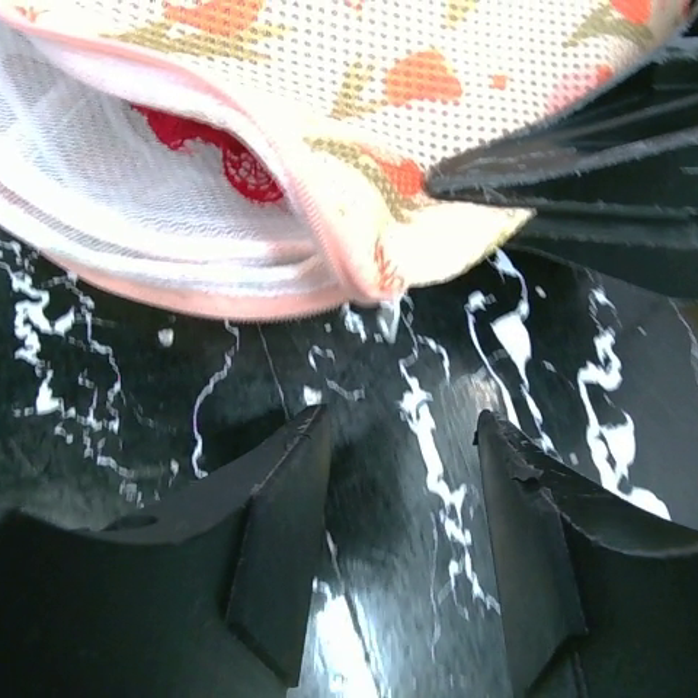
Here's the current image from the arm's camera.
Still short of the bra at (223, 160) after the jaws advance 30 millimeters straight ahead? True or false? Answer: True.
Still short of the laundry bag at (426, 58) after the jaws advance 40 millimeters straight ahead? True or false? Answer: True.
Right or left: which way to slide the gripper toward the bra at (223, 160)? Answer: Left.
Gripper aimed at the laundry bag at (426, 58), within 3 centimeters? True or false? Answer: False.
